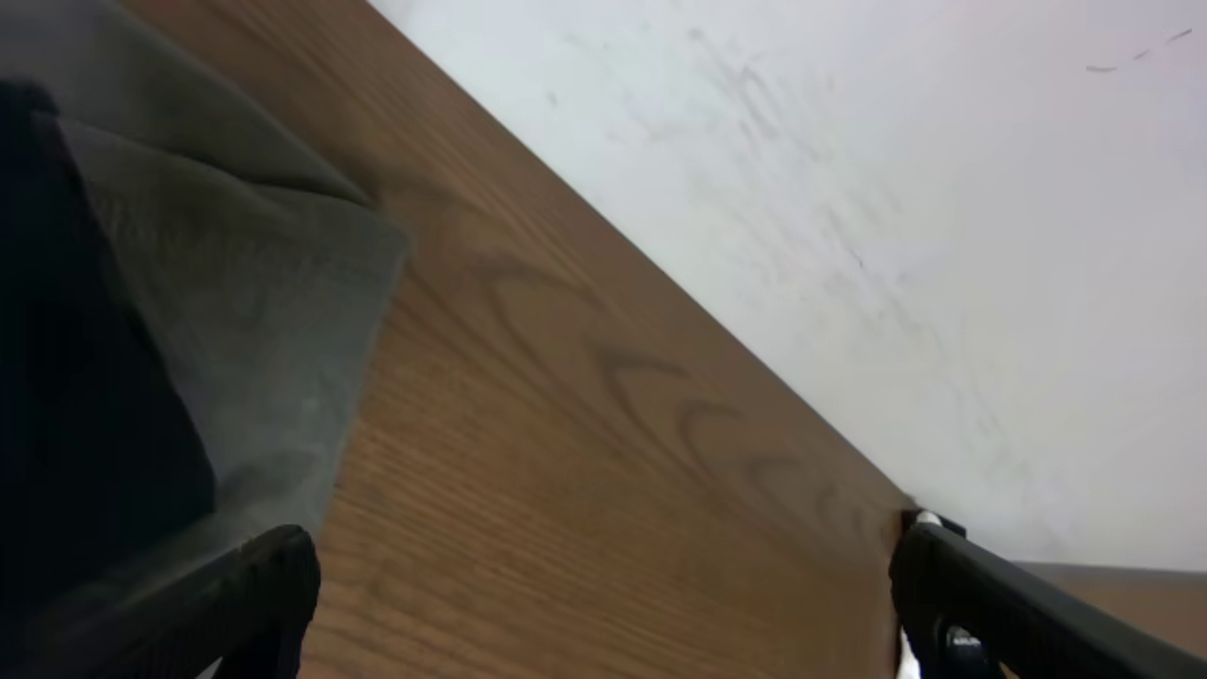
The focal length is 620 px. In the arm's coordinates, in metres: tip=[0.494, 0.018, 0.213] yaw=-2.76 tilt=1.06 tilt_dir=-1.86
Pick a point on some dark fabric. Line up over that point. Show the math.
Dark fabric: at (106, 478)
Spot straight below the gripper: (228, 535)
Gap right in the picture: about -0.039 m
Gap up in the picture: about 0.017 m
Picture right, in the arm's axes = (cos(yaw), sin(yaw)) = (cos(-2.76), sin(-2.76)) = (-0.928, -0.372)
Picture up, in the arm's axes = (-sin(yaw), cos(yaw)) = (0.372, -0.928)
Move = gap right * picture right + gap up * picture up = -0.039 * (-0.928, -0.372) + 0.017 * (0.372, -0.928) = (0.043, -0.001) m
New position = tip + move = (0.494, 0.018) + (0.043, -0.001) = (0.537, 0.017) m
Distance to move = sqrt(0.043^2 + (-0.001)^2) = 0.043 m
Lined up before moving (within 0.02 m)? 0.043 >= 0.02, so no
